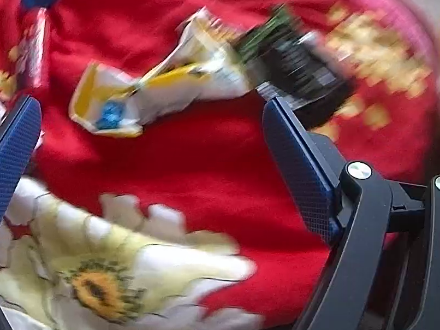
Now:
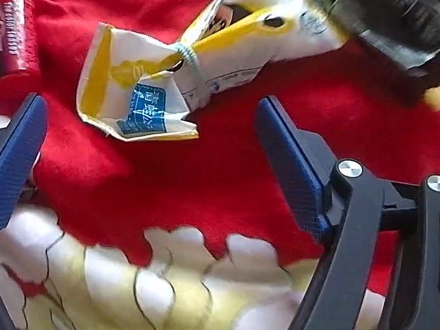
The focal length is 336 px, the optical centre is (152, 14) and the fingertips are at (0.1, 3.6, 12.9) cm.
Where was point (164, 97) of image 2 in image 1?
[123, 110]
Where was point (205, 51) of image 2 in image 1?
[152, 86]
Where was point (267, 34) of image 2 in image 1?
[193, 81]
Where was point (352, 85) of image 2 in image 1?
[252, 119]
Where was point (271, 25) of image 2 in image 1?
[194, 76]
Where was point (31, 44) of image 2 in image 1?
[45, 70]
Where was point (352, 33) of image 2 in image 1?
[256, 84]
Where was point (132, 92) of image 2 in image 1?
[104, 105]
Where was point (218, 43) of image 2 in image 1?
[161, 82]
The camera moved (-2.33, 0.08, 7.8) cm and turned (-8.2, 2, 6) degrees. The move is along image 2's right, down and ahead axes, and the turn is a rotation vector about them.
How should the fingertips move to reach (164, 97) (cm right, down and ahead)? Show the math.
Same point in image 1: (123, 110)
Lens distortion: small
Corrected for the turn = (123, 110) rotated by (8.2, -2, -6) degrees = (120, 63)
Shift in x = 120 − 164 = -44 px
Pixels from centre = 120 − 152 = -32 px
Depth = (focal length × move right − pixels from centre × move ahead) ÷ shift = (336 × (-2.33) − (-32) × 7.8) ÷ (-44) = (-782.88 − (-249.6)) ÷ (-44) = -533.28 ÷ (-44) = 12.1 cm
Right of the camera = (x − centre x) × depth ÷ focal length = (164 − 152) × 12.1 ÷ 336 = 0.4 cm
Down from the camera = (y − centre y) × depth ÷ focal length = (97 − 14) × 12.1 ÷ 336 = 3.0 cm
Offset = (right, down, depth) − fingertips = (0.4, 3.0, 12.1) − (0.1, 3.6, 12.9) = (0.3, -0.6, -0.8) cm
Between the fingers? yes
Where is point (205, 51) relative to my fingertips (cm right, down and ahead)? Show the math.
Same point in image 1: (152, 86)
Lens distortion: small
Corrected for the turn = (152, 86) rotated by (8.2, -2, -6) degrees = (145, 37)
Shift in x = 145 − 205 = -60 px
Pixels from centre = 145 − 152 = -7 px
Depth = (focal length × move right − pixels from centre × move ahead) ÷ shift = (336 × (-2.33) − (-7) × 7.8) ÷ (-60) = (-782.88 − (-54.6)) ÷ (-60) = -728.28 ÷ (-60) = 12.1 cm
Right of the camera = (x − centre x) × depth ÷ focal length = (205 − 152) × 12.1 ÷ 336 = 1.9 cm
Down from the camera = (y − centre y) × depth ÷ focal length = (51 − 14) × 12.1 ÷ 336 = 1.3 cm
Offset = (right, down, depth) − fingertips = (1.9, 1.3, 12.1) − (0.1, 3.6, 12.9) = (1.8, -2.3, -0.8) cm
Between the fingers? no
